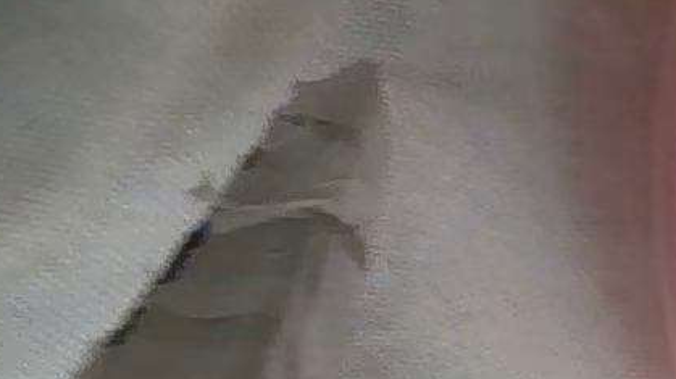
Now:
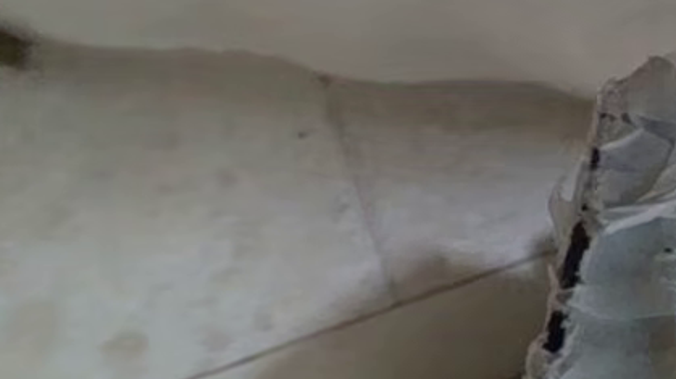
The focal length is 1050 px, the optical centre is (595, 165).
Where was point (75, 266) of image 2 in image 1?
out of view
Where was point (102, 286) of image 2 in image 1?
out of view
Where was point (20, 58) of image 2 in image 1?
out of view
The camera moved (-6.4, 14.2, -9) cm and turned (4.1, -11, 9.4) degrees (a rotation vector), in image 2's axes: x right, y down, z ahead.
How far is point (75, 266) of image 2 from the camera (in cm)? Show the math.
Same point in image 1: out of view, so can't triangulate
Estimated depth ≈ 61.9 cm
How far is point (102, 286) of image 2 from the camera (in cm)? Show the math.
Same point in image 1: out of view, so can't triangulate
Estimated depth ≈ 62.2 cm
